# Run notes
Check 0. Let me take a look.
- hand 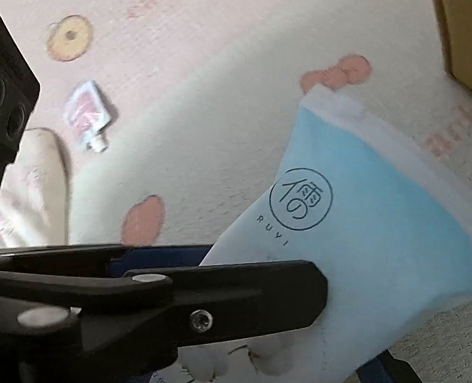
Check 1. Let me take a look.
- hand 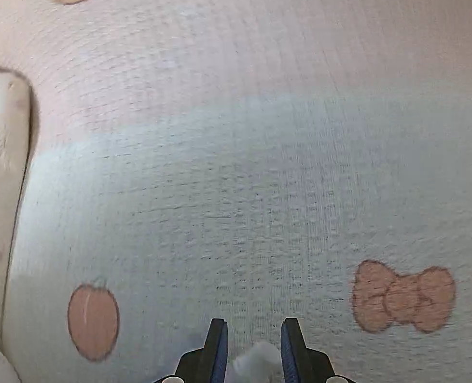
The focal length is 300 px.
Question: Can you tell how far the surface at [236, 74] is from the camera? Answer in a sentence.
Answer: The camera is 270 mm from the surface at [236, 74].

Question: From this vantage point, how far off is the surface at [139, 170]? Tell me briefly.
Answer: About 282 mm.

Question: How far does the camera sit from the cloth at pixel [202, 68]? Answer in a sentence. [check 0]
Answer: The camera is 318 mm from the cloth at pixel [202, 68].

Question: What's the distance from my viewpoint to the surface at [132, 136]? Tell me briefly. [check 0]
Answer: Close to 331 mm.

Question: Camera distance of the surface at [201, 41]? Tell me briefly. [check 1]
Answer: Maybe 256 mm.

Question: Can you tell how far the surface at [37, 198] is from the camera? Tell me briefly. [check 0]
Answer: 325 mm.

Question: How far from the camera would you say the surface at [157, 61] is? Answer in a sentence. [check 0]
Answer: That's 328 mm.

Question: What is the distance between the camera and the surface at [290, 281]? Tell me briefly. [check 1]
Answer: Maybe 201 mm.

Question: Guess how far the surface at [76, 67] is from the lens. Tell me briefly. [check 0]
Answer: About 318 mm from the camera.

